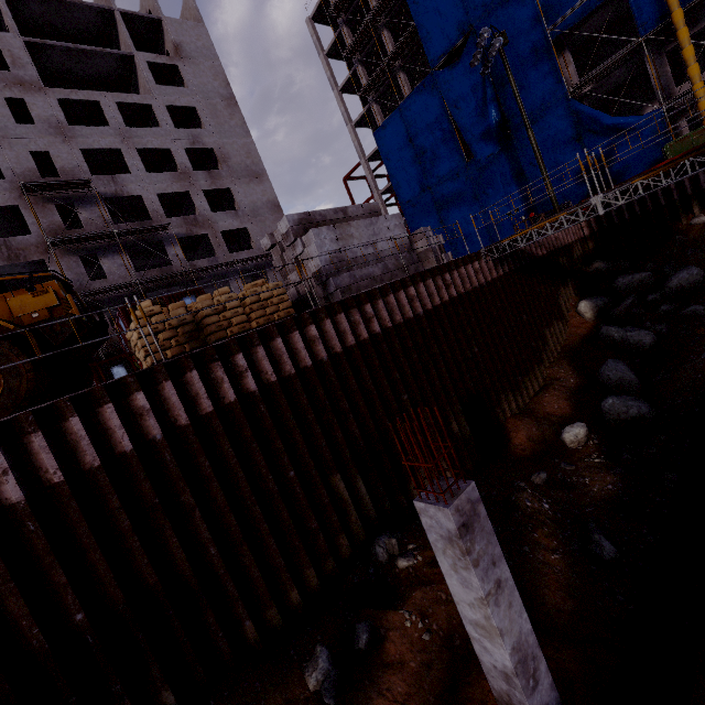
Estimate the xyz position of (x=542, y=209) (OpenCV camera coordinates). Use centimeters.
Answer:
(1457, -1094, 2703)

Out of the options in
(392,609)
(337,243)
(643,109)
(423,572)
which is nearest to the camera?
(392,609)

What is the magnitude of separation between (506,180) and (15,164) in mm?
36188

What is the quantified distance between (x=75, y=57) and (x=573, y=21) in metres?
37.8

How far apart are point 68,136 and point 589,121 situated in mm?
37482

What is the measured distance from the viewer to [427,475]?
4465 mm

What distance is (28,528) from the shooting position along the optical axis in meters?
5.32

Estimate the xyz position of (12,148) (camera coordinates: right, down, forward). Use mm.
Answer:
(-24041, -14456, 24938)

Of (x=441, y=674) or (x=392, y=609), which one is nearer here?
(x=441, y=674)

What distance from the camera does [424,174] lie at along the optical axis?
33094mm

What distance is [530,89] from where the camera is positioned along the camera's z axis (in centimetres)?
2492

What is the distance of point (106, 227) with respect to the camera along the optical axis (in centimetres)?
2589

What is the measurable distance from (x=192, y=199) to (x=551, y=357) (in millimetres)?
32841

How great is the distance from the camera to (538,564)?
7.09m

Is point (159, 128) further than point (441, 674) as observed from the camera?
Yes

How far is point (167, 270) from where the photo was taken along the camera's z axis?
29.5 meters

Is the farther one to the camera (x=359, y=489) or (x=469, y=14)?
(x=469, y=14)

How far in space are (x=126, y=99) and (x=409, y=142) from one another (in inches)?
976

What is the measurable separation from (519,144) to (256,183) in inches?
954

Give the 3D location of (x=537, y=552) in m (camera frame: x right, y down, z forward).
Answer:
(3.84, 4.16, 7.33)

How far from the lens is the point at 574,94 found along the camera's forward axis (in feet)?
80.4

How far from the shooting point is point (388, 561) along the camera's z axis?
7.54 m

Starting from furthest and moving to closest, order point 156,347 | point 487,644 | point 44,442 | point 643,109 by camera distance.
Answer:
1. point 643,109
2. point 156,347
3. point 44,442
4. point 487,644
